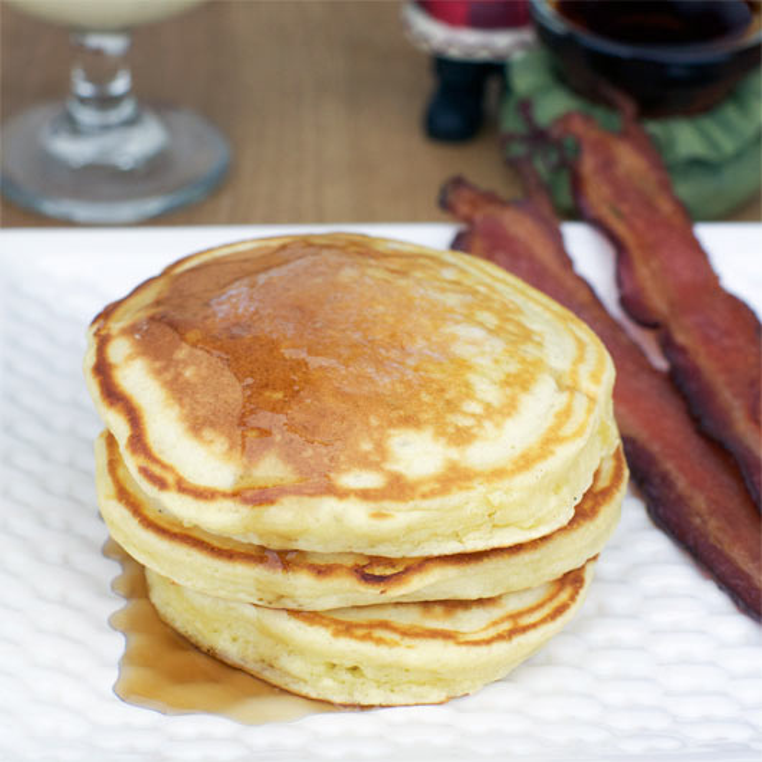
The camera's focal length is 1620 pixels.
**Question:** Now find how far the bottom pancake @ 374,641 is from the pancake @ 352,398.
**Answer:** 1.8 in

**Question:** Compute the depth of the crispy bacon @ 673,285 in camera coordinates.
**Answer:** 15.7 in

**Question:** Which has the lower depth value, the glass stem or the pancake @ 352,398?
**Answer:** the pancake

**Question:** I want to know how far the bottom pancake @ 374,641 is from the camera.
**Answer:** 11.7 in

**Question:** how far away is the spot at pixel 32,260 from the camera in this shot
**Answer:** 15.2 in

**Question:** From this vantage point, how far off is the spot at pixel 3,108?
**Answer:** 21.7 in

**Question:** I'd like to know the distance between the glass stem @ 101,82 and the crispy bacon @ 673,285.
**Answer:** 8.3 in

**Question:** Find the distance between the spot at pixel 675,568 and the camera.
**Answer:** 13.2 in

